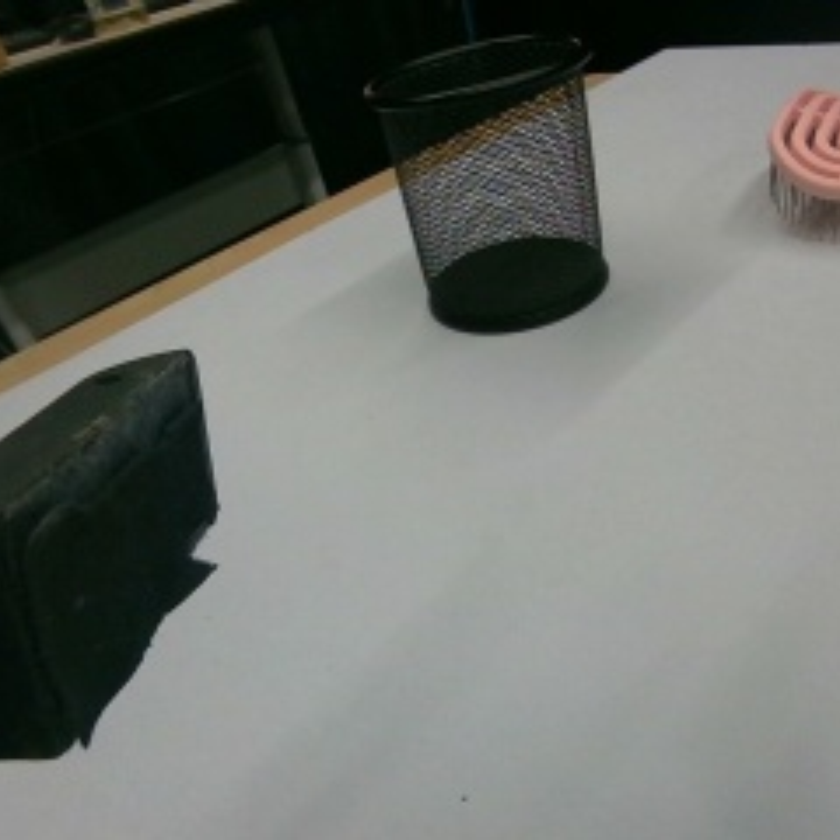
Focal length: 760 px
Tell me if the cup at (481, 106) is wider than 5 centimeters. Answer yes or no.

yes

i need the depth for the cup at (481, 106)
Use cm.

approx. 26.9 centimeters

